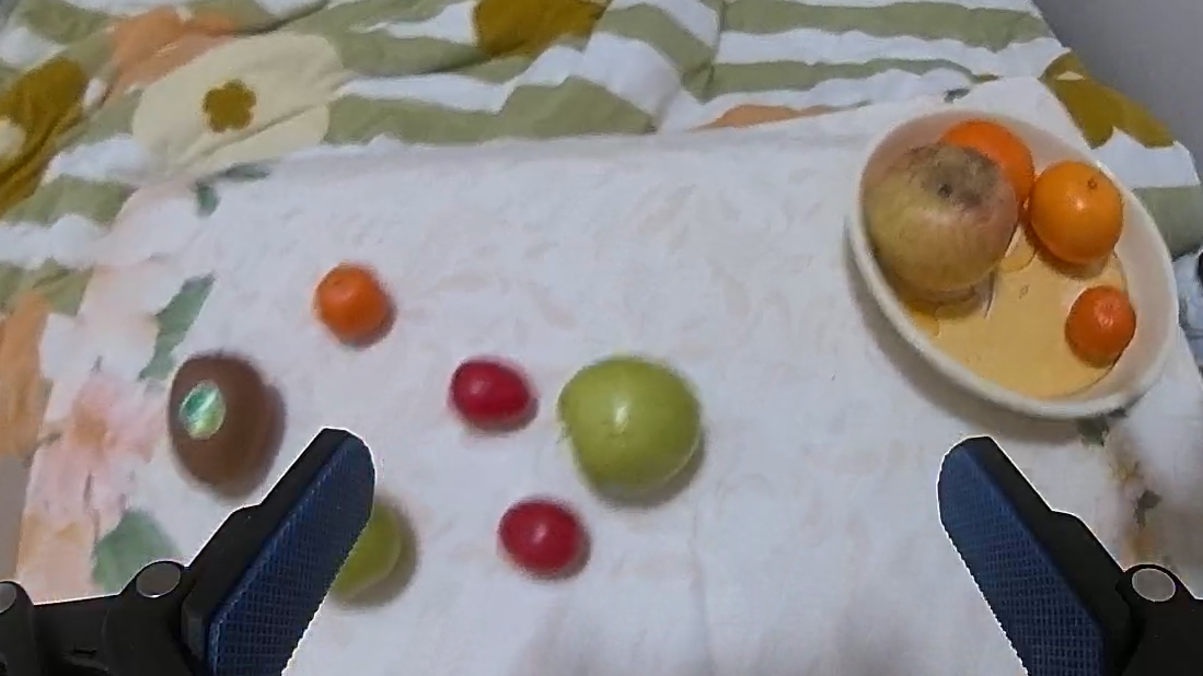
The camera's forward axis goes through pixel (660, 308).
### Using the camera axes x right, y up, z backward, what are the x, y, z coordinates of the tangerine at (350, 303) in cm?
(-14.3, -2.7, -28.8)

